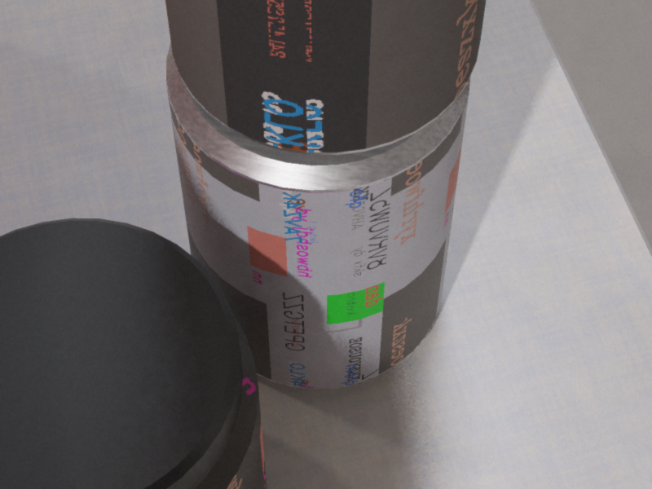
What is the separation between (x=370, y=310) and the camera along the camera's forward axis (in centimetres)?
39.4

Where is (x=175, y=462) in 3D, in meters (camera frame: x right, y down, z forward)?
(-0.032, 0.046, 0.316)

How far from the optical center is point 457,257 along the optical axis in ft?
1.495

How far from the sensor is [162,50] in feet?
1.637

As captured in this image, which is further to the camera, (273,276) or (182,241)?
(182,241)

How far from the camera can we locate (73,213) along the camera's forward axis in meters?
0.464

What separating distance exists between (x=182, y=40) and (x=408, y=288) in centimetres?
10.3

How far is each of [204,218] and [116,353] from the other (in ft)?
0.189

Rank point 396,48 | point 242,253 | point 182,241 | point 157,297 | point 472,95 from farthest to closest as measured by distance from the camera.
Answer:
point 472,95, point 182,241, point 242,253, point 157,297, point 396,48

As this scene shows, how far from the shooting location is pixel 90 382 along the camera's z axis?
0.326 metres

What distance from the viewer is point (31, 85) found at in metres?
0.491

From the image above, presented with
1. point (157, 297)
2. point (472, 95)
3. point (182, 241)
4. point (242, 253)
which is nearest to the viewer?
point (157, 297)

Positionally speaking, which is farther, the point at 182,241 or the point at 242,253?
the point at 182,241

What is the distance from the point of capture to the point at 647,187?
1.531 m

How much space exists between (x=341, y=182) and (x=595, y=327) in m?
0.134

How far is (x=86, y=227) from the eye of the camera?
1.139 feet

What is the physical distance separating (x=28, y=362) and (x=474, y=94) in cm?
21.2

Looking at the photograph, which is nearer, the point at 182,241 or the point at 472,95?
the point at 182,241

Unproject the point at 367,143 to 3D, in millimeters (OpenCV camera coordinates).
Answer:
(9, -23, 334)

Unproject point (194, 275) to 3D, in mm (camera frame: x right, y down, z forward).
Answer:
(-30, 7, 340)

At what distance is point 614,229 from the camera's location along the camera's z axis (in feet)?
1.513

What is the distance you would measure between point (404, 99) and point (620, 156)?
126.1 cm
